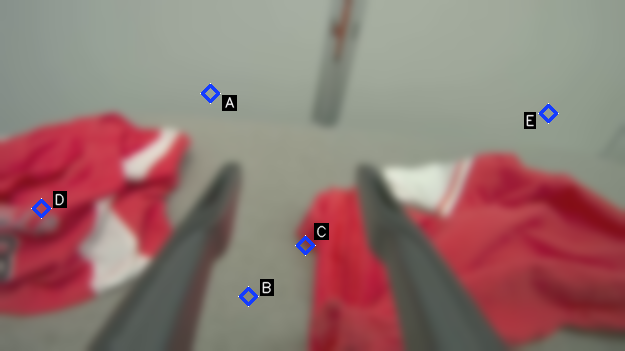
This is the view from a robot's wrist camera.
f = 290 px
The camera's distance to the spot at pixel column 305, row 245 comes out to 24.5 cm.
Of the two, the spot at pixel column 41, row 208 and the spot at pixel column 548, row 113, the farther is the spot at pixel column 548, row 113.
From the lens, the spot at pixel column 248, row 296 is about 20.3 cm away.
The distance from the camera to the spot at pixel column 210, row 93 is 68.9 cm.
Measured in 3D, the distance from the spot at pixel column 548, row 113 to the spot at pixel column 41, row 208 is 113.8 cm.
